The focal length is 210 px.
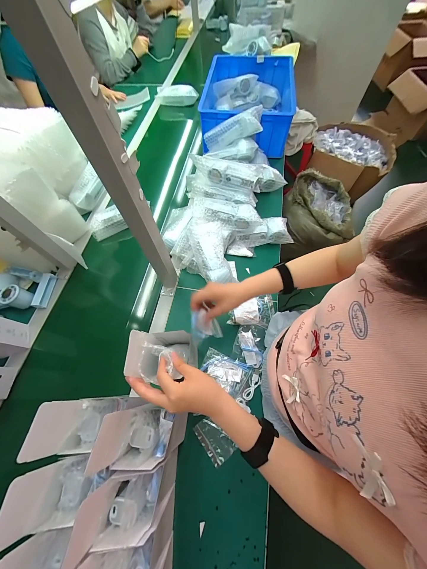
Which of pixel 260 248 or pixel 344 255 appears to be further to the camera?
pixel 260 248

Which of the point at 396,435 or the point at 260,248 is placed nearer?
the point at 396,435

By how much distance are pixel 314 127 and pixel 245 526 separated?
1601 millimetres

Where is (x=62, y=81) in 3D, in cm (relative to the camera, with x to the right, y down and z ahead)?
(-14.9, -20.1, 20.8)

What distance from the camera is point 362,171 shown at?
1.268 meters

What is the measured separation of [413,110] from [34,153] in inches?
104.04

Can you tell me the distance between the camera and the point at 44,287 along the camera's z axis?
614mm

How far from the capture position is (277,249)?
668mm

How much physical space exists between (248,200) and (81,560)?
2.437ft

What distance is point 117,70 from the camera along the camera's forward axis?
1.158 m

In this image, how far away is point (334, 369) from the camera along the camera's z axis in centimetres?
22.4

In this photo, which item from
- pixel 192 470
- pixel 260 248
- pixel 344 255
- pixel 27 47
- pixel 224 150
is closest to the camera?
pixel 27 47

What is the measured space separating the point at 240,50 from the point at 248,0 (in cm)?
44.4

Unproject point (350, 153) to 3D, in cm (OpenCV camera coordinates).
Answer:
(89.3, -85.6, 136.8)

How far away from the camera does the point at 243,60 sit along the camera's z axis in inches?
33.99

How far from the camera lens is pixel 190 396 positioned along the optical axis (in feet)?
0.971

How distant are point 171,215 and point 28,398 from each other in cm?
68.6

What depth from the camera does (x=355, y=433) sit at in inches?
7.61

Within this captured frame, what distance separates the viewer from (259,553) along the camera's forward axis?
388mm

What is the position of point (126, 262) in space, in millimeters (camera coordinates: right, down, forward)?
(-401, -103, 965)

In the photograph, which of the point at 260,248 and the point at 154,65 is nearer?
the point at 260,248

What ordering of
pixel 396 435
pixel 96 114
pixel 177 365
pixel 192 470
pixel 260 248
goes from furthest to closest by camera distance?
pixel 260 248, pixel 192 470, pixel 177 365, pixel 96 114, pixel 396 435

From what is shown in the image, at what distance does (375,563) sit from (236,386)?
0.313 metres
